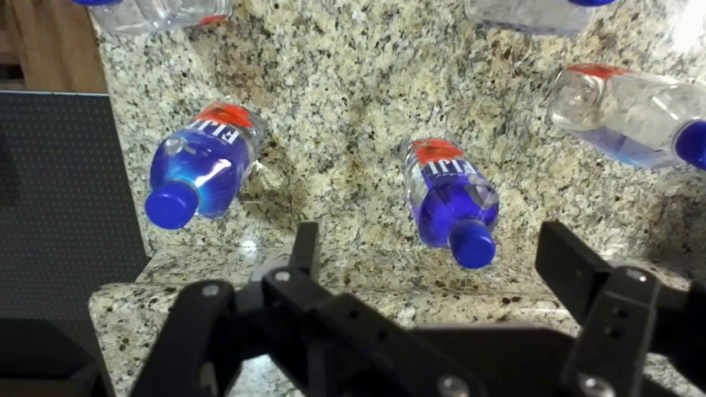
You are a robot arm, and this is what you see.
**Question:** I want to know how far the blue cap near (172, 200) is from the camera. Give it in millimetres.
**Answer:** 264

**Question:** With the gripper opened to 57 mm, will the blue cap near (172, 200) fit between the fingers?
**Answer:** yes

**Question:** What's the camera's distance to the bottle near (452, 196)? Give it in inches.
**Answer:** 12.3

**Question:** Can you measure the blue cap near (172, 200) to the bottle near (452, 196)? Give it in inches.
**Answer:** 7.9

